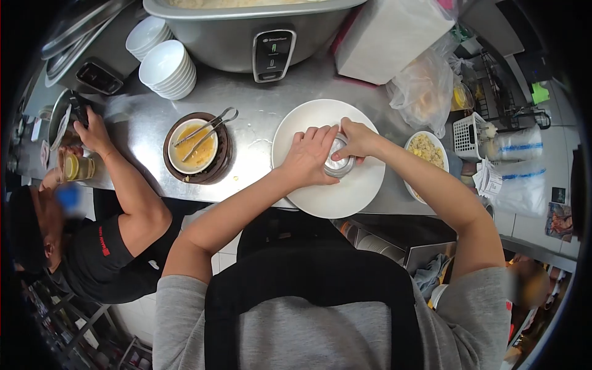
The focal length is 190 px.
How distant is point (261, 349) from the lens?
117mm

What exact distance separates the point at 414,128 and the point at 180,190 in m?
0.64

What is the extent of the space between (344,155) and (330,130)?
2.16 inches

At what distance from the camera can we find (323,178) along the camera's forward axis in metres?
0.36

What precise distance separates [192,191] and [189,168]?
6.7 cm

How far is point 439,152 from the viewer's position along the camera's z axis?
43.9 cm

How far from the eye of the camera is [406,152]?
0.25 m

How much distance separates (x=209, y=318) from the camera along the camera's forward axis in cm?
13.3

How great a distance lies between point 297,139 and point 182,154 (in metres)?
0.24

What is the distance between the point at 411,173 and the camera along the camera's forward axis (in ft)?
0.79

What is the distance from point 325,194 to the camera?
1.308ft

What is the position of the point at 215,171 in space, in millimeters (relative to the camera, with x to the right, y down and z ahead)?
(-153, -39, 335)

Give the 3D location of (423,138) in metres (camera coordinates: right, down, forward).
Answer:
(0.356, -0.151, 0.427)

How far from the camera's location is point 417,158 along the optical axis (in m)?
0.24

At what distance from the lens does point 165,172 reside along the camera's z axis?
376 millimetres

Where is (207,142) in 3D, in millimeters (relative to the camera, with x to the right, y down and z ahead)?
(-176, -99, 340)
